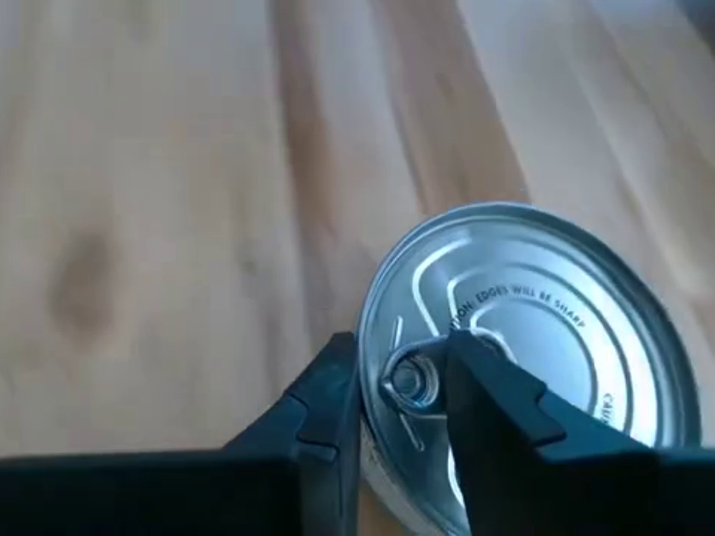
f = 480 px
- If you measured from the camera, would the surface at x=620, y=142 or the surface at x=684, y=42 be closer?
- The surface at x=620, y=142.
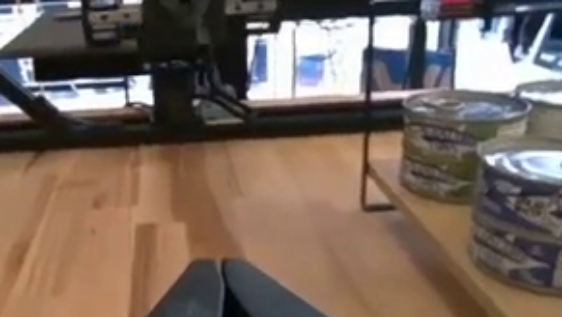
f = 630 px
- If you measured from the camera, would the surface at x=176, y=149 or the surface at x=530, y=97 be closer?
- The surface at x=530, y=97.
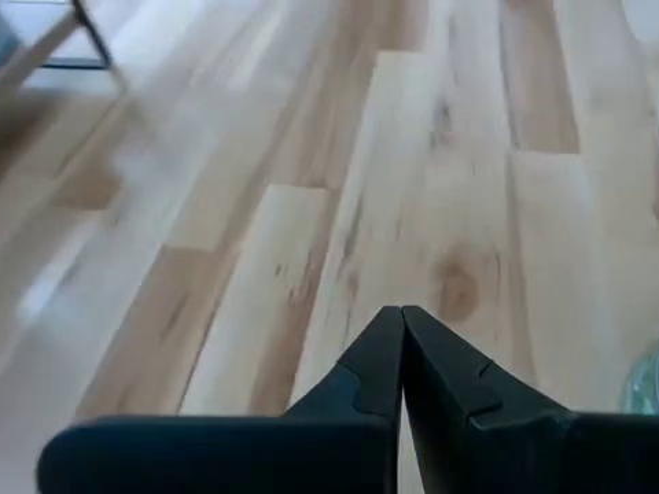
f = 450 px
- If you measured from the camera, would the surface at x=459, y=449 or the surface at x=538, y=158 be closer?
- The surface at x=459, y=449.
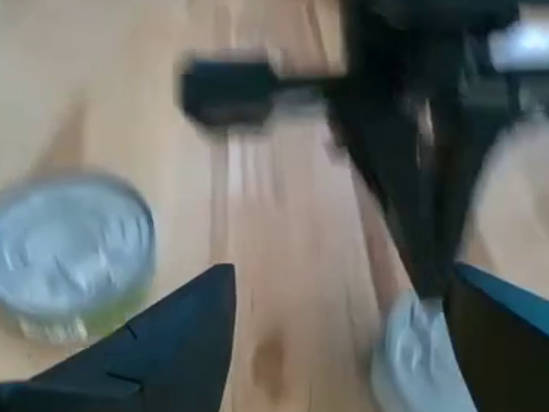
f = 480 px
- If you measured from the camera, would the surface at x=90, y=210 or the surface at x=98, y=36 be closer?
- The surface at x=90, y=210.
